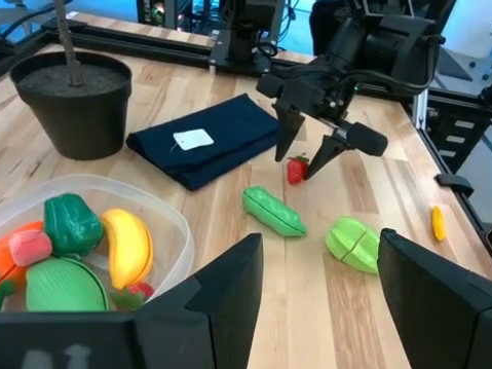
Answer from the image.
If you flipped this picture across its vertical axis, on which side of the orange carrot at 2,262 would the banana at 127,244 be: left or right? left
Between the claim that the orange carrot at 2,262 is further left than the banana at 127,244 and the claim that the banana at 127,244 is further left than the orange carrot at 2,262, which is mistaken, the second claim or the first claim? the second claim
